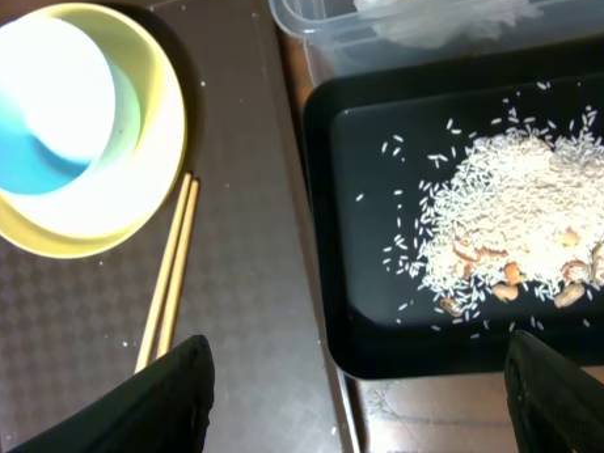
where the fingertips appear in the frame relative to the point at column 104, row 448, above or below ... above
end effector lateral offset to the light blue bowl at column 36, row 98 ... 24.3cm to the left
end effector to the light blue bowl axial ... 25.7cm
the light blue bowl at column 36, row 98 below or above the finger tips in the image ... above
